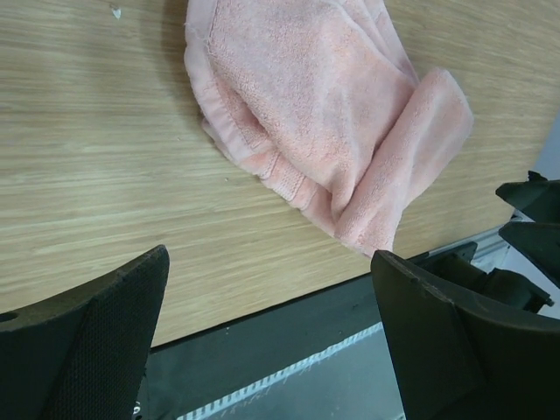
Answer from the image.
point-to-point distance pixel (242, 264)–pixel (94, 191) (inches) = 6.0
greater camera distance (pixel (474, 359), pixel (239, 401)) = pixel (239, 401)
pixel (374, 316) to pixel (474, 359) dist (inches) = 19.3
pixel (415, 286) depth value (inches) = 4.1
